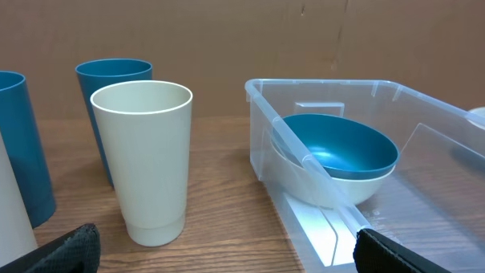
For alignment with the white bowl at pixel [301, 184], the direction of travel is right.
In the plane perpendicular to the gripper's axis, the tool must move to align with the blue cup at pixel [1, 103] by 21 centimeters to the left and 0 centimeters up.
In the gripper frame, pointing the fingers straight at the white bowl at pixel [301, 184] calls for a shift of 7 centimeters to the right and 8 centimeters down.
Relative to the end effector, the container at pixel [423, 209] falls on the right.
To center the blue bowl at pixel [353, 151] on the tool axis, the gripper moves 20 centimeters to the right and 12 centimeters down.
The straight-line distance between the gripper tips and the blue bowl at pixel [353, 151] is 37 centimeters.
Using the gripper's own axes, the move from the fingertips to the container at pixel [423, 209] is 28 centimeters to the right, 17 centimeters down and 22 centimeters forward.
